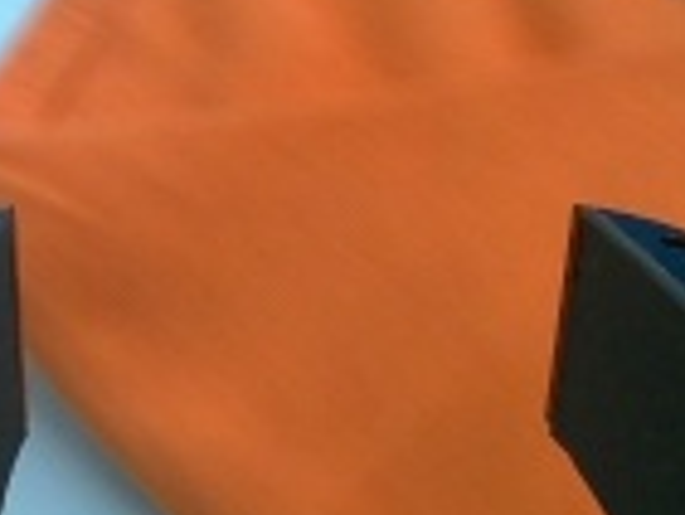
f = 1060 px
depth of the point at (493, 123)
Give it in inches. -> The camera is 6.9 in from the point at (493, 123).
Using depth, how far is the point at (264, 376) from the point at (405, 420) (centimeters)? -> My estimate is 2.1 cm.
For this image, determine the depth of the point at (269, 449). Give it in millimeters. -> Somewhere near 147 mm.
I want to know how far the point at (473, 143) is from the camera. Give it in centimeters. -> Its depth is about 17.3 cm.
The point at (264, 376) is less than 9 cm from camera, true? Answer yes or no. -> no
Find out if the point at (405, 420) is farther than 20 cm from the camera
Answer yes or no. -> no
